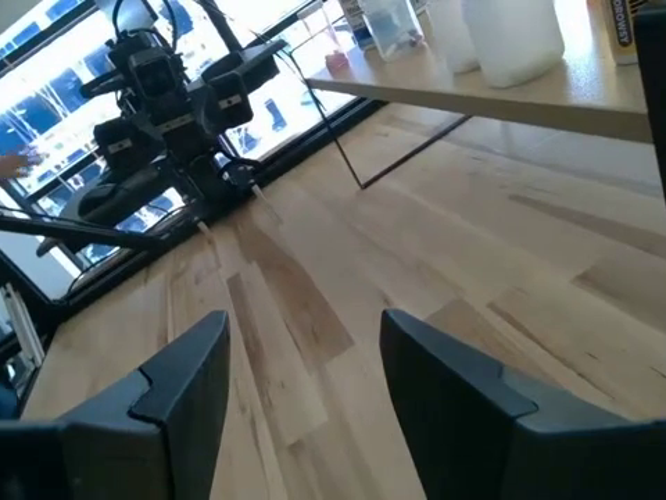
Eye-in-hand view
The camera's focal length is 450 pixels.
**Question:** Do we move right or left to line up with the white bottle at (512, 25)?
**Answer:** right

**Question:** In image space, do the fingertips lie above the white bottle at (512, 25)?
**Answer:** no

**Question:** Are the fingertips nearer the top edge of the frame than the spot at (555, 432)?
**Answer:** yes

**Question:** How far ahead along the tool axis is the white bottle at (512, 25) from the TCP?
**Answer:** approximately 11.7 cm

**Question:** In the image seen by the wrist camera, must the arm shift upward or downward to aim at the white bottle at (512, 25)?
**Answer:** up

